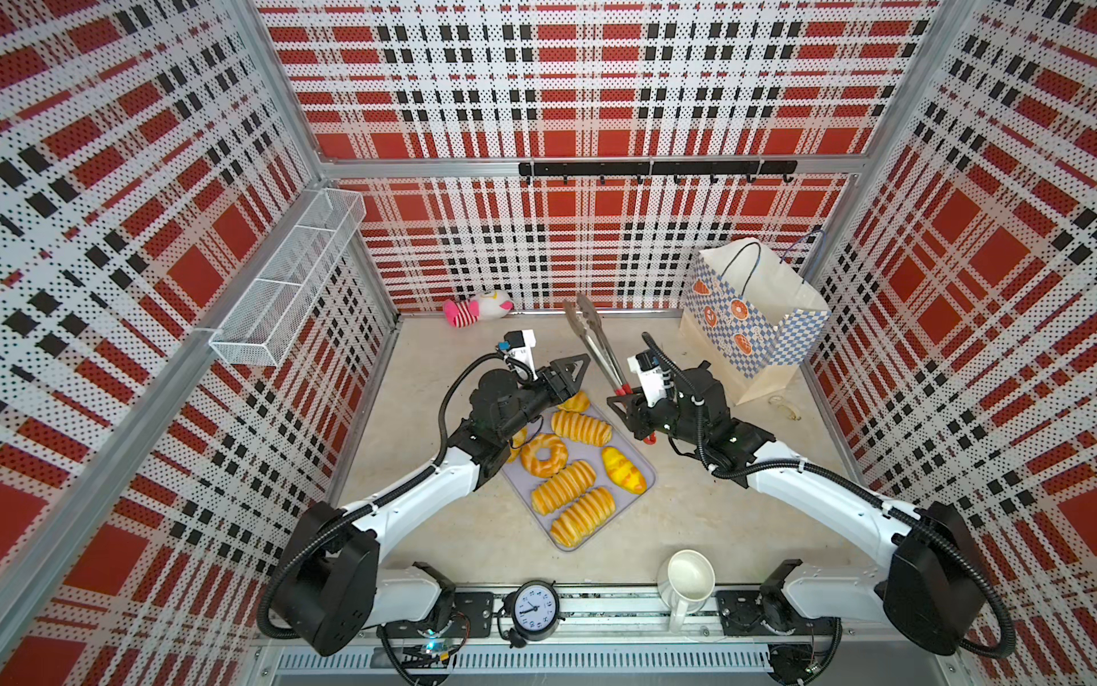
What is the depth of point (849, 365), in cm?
101.1
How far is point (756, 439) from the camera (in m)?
0.59
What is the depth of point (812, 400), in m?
1.05
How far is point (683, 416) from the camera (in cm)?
63.4
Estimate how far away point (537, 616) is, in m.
0.73
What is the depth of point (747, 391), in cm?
100.7
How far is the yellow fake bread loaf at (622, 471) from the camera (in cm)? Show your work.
Edges: (601, 449), (644, 493)
Real span ≈ 12.7 cm
Span in pixels = √((644 - 601)² + (493 - 449)²) = 62 px
Focal length ≈ 420 px
Depth = focal length · real span / span in pixels = 420 · 12.7 / 62 = 86.0 cm
